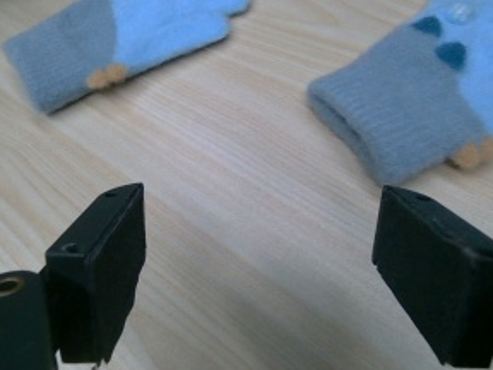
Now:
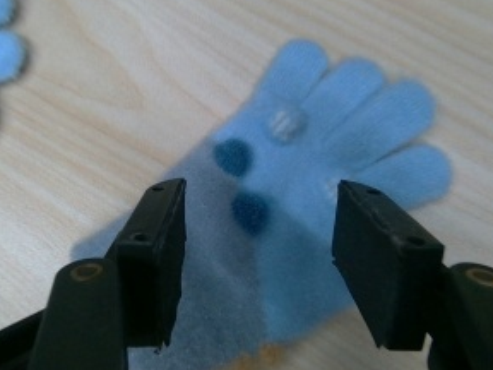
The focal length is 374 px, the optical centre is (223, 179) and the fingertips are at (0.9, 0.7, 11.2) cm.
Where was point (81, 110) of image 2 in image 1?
[292, 28]
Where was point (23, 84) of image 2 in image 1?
[246, 17]
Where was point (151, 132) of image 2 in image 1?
[347, 36]
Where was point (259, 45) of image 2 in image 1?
out of view
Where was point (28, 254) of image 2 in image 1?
[258, 108]
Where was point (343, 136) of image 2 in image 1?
out of view
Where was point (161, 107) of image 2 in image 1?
[353, 24]
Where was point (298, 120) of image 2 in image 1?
[472, 8]
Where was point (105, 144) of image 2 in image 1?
[313, 44]
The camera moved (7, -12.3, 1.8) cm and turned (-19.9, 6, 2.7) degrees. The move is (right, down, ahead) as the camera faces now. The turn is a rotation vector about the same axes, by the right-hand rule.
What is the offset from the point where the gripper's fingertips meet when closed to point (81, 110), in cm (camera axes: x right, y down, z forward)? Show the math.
Match in image 1: (292, 28)
Lens distortion: small
With the camera's turn undone = (292, 28) rotated by (19.9, -6, -2.7) degrees = (251, -155)
Parallax in y = -155 - 110 = -265 px
Pixels from centre = -155 - 179 = -334 px
Depth = (focal length * move down - pixels from centre * move ahead) / parallax = (374 * (-12.3) - (-334) * 1.8) / (-265) = (-4600.2 - (-601.2)) / (-265) = -3999 / (-265) = 15.1 cm
Right of the camera = (x - centre x) * depth / focal length = (81 - 223) * 15.1 / 374 = -5.7 cm
Down from the camera = (y - centre y) * depth / focal length = (110 - 179) * 15.1 / 374 = -2.8 cm
Offset = (right, down, depth) - fingertips = (-5.7, -2.8, 15.1) - (0.9, 0.7, 11.2) = (-6.6, -3.5, 3.9) cm
Would the fingertips close on that exact spot? no
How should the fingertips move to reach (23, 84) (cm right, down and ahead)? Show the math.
Match in image 1: (246, 17)
Lens distortion: small
With the camera's turn undone = (246, 17) rotated by (19.9, -6, -2.7) degrees = (194, -174)
Parallax in y = -174 - 84 = -258 px
Pixels from centre = -174 - 179 = -353 px
Depth = (focal length * move down - pixels from centre * move ahead) / parallax = (374 * (-12.3) - (-353) * 1.8) / (-258) = (-4600.2 - (-635.4)) / (-258) = -3964.8 / (-258) = 15.4 cm
Right of the camera = (x - centre x) * depth / focal length = (23 - 223) * 15.4 / 374 = -8.2 cm
Down from the camera = (y - centre y) * depth / focal length = (84 - 179) * 15.4 / 374 = -3.9 cm
Offset = (right, down, depth) - fingertips = (-8.2, -3.9, 15.4) - (0.9, 0.7, 11.2) = (-9.1, -4.6, 4.2) cm
Would the fingertips close on that exact spot? no
